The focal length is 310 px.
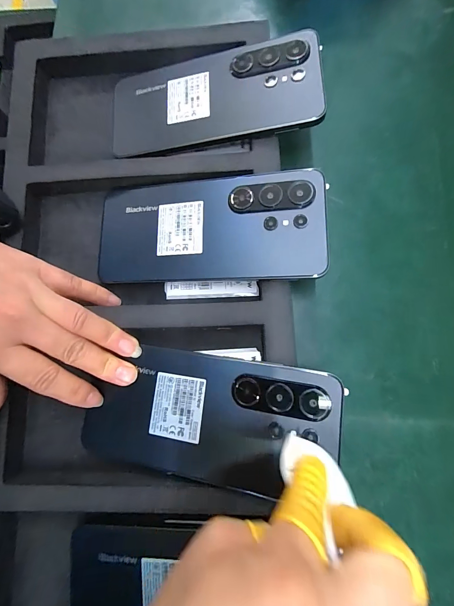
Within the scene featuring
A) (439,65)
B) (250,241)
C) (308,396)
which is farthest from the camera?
(439,65)

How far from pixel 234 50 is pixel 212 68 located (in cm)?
2.3

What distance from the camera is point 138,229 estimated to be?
236 millimetres

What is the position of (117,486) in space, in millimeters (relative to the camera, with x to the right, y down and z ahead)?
(-71, 118, 206)

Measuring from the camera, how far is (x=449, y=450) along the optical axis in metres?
0.233

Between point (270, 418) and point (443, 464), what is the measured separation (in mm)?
136

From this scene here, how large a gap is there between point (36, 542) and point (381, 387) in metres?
0.266

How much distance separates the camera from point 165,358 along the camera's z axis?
0.716 feet

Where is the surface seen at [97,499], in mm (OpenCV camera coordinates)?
(-83, 125, 205)

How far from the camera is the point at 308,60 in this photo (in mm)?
220

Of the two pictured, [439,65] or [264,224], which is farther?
[439,65]

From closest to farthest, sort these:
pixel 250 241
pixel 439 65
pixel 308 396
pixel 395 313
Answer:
1. pixel 308 396
2. pixel 250 241
3. pixel 395 313
4. pixel 439 65

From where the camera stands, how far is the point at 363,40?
0.282m

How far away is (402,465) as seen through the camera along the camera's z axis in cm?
23.6

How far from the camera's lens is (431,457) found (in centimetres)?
23.4

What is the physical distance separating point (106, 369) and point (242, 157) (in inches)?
7.25

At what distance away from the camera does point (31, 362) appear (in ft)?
0.607

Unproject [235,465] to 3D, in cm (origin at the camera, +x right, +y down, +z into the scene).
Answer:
(0.5, 10.0, 20.1)

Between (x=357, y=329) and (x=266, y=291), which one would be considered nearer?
(x=266, y=291)

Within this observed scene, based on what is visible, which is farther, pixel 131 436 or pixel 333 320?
pixel 333 320

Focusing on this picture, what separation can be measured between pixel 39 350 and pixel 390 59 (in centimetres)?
37.9

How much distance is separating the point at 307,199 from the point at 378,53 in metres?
0.195

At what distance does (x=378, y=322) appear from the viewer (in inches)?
9.52
